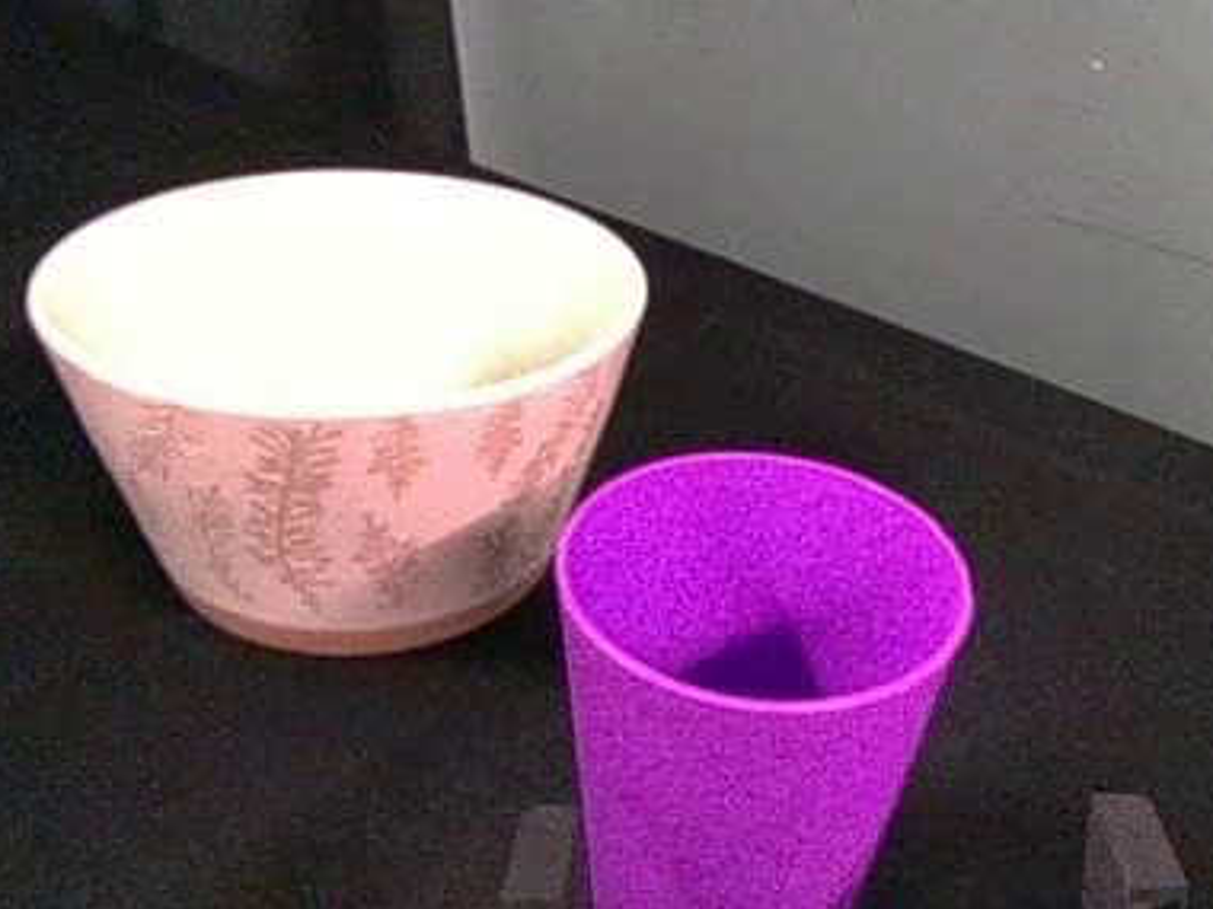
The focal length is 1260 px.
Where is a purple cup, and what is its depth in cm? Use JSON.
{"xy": [767, 610], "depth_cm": 23.5}
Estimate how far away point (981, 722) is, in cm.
29.6
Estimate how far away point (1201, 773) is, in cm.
28.9
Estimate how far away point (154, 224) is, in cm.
30.9
